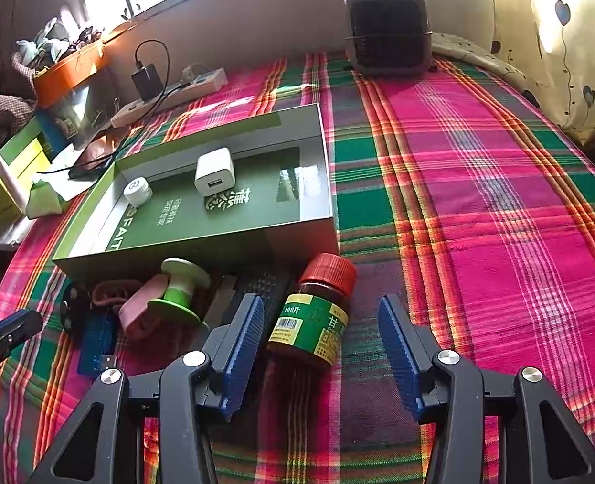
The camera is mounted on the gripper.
Give me the direct distance from the white charger at (x=215, y=170) to the green box tray at (x=95, y=257).
119 mm

Give me the direct distance from the red cap at (x=329, y=273) to the small dark heater at (x=388, y=30).
337 mm

Give me the direct distance from the small white jar at (x=138, y=191) to the blue USB stick at (x=97, y=337).
148 mm

Give me the direct distance from the surface at (x=462, y=50) to the surface at (x=566, y=213).
379 mm

Give me the direct distance from the surface at (x=552, y=221) to the surface at (x=549, y=365).
105 mm

